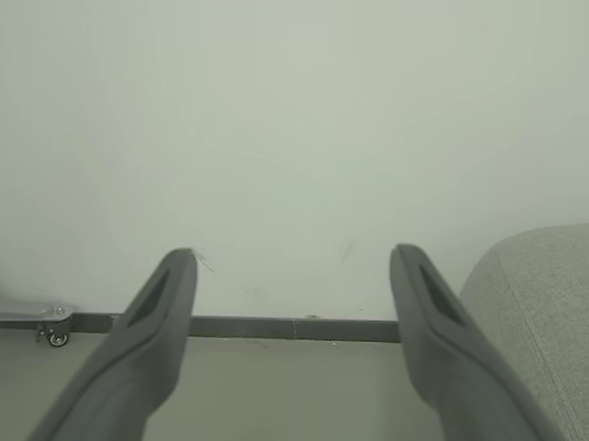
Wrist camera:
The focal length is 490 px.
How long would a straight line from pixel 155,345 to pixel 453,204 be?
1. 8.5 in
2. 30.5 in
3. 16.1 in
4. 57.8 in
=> 2
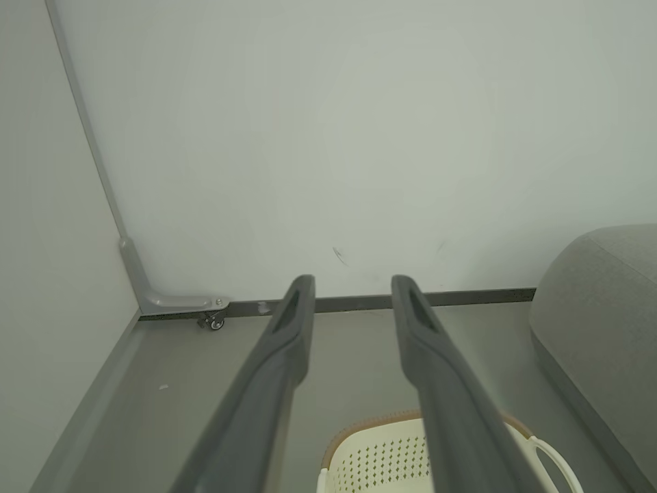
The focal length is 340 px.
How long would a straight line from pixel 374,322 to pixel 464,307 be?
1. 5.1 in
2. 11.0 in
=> 2
